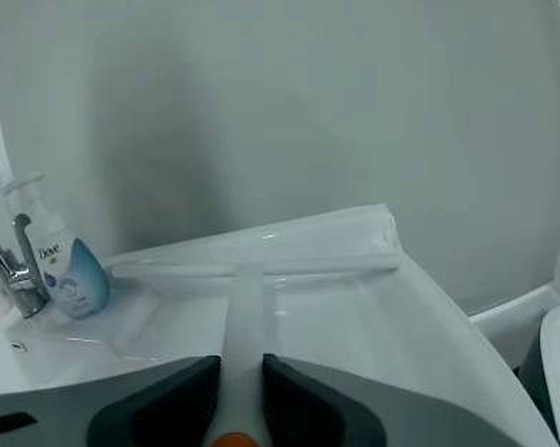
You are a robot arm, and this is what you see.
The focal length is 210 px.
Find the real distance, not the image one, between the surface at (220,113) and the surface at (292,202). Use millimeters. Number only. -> 167
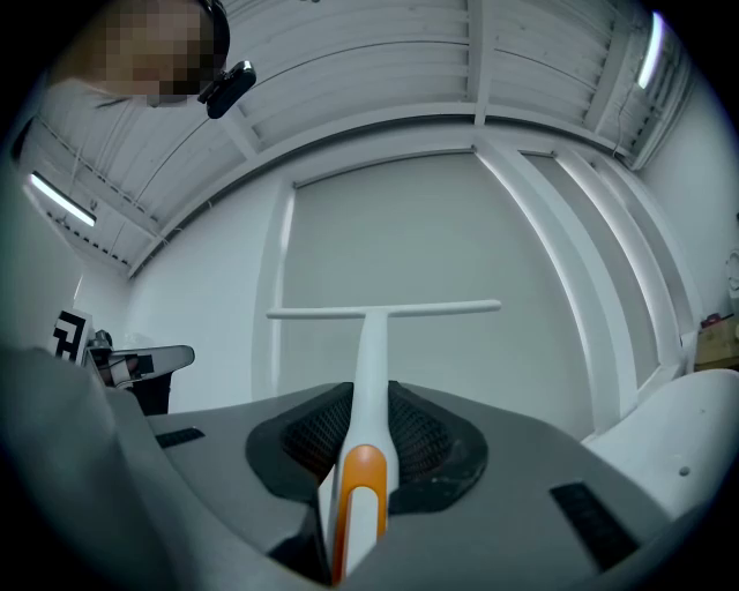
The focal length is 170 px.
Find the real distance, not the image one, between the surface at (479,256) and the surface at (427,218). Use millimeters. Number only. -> 347
